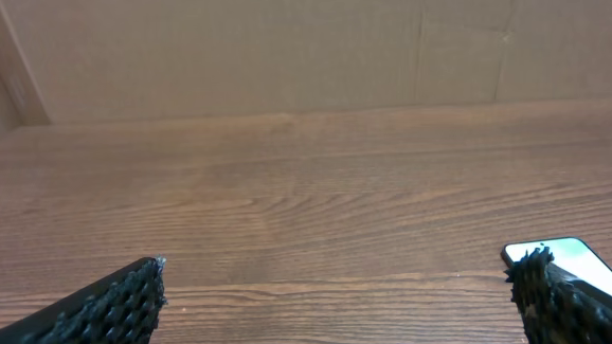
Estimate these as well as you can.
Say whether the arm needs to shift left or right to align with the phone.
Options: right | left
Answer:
right
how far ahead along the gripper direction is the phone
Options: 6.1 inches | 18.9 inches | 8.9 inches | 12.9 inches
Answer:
6.1 inches
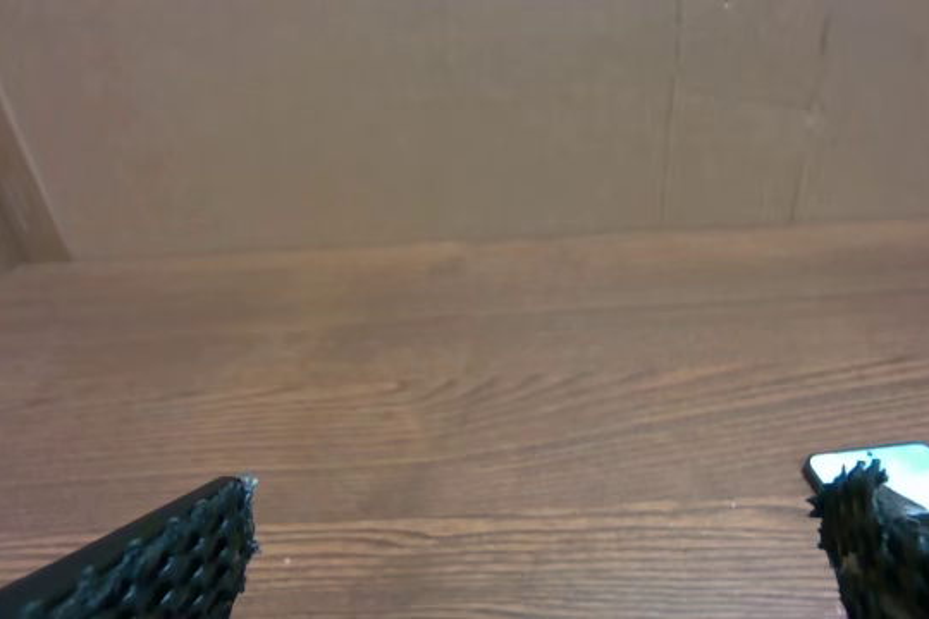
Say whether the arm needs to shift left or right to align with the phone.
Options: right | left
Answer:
right
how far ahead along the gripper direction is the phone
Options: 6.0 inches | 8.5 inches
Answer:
6.0 inches
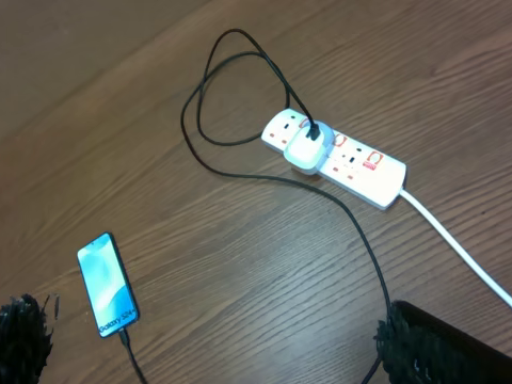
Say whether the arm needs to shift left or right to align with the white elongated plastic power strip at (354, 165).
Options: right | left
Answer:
right
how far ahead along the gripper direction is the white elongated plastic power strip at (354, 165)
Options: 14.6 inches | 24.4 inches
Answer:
14.6 inches
